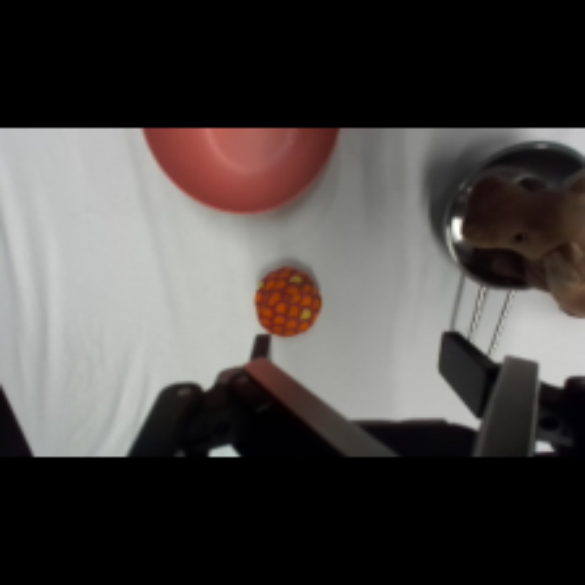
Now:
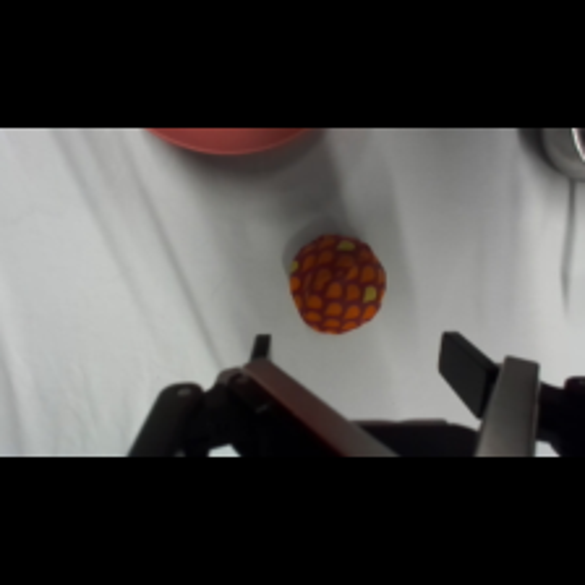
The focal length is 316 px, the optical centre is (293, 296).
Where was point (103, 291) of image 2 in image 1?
[126, 274]
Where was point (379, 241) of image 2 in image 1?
[325, 278]
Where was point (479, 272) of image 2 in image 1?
[390, 313]
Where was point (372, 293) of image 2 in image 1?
[307, 314]
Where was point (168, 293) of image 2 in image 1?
[172, 285]
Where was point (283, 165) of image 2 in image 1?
[266, 215]
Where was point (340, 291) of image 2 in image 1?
[285, 309]
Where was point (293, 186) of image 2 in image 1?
[271, 230]
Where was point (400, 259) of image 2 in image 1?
[337, 293]
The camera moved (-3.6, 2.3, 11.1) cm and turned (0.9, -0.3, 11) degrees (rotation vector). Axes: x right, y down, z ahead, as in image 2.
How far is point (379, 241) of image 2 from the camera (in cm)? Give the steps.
Match in image 1: (325, 278)
Lens distortion: small
Corrected for the turn = (325, 278) rotated by (-0.9, 0.3, -11) degrees = (323, 277)
Parallax in x = 323 - 379 = -56 px
Pixels from centre = 323 - 293 = 30 px
Depth = (focal length · move right - pixels from centre · move ahead) / parallax = (316 · (-3.6) - 30 · 11.1) / (-56) = (-1137.6 - 333) / (-56) = -1470.6 / (-56) = 26.3 cm
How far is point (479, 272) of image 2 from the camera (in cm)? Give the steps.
Match in image 1: (390, 313)
Lens distortion: small
Corrected for the turn = (390, 313) rotated by (-0.9, 0.3, -11) degrees = (394, 299)
Parallax in x = 394 - 479 = -85 px
Pixels from centre = 394 - 293 = 101 px
Depth = (focal length · move right - pixels from centre · move ahead) / parallax = (316 · (-3.6) - 101 · 11.1) / (-85) = (-1137.6 - 1121.1) / (-85) = -2258.7 / (-85) = 26.6 cm
